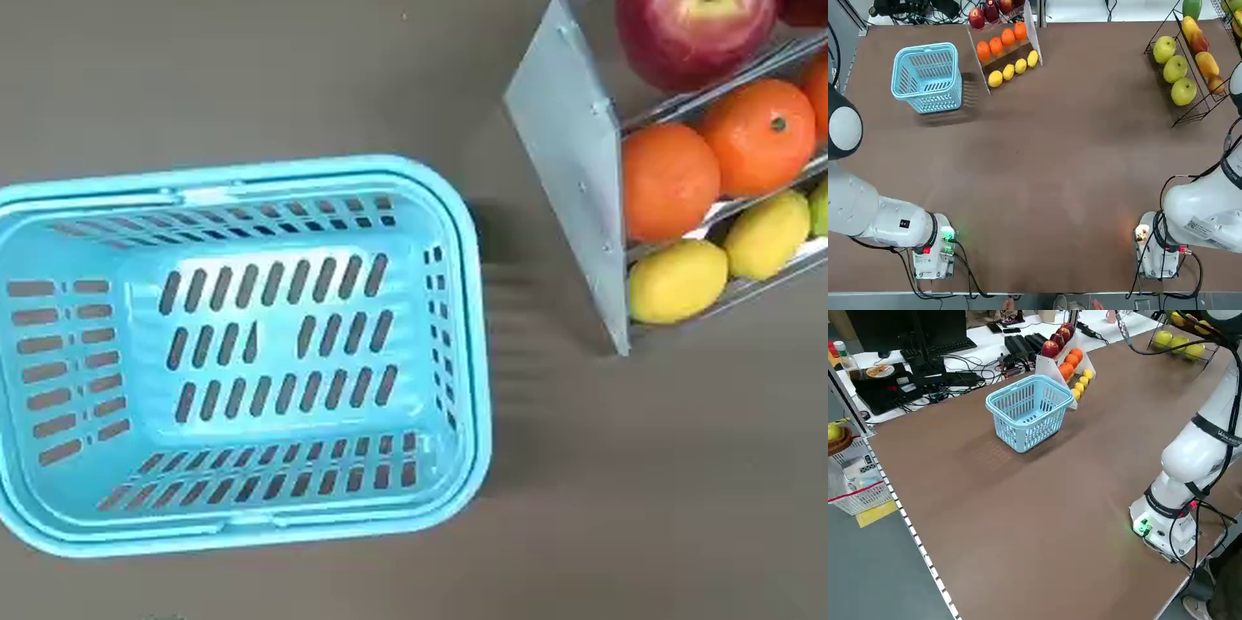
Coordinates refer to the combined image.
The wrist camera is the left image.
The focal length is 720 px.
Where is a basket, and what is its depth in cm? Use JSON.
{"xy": [217, 181], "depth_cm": 42.1}
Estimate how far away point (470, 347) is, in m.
0.444
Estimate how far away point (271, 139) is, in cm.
58.7
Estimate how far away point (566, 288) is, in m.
0.614
